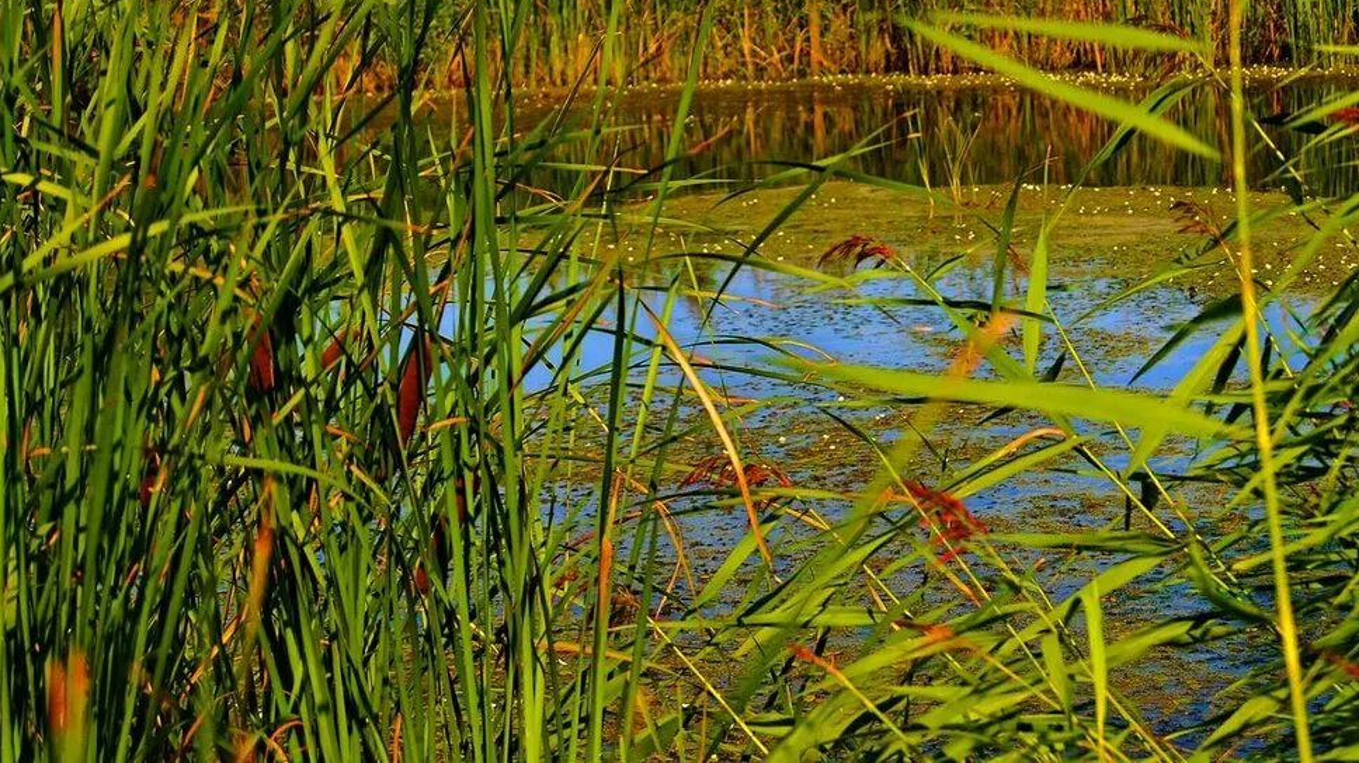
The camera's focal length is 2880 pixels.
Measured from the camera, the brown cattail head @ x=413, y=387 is twelve feet away.
